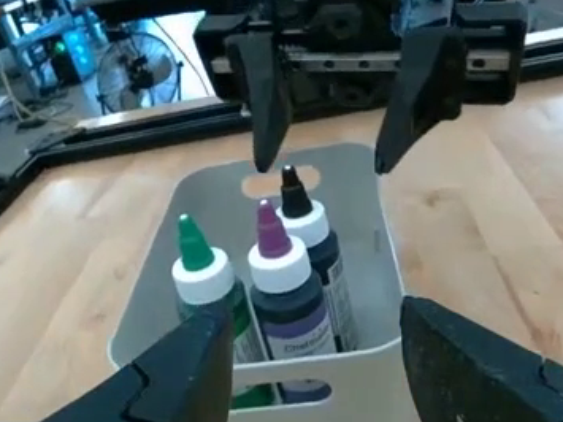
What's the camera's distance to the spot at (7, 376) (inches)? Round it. 14
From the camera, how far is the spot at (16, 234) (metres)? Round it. 0.53
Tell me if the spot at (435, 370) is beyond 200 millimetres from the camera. no
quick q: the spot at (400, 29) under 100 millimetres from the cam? no
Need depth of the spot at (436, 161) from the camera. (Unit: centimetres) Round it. 48
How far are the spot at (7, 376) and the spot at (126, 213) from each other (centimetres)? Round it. 21
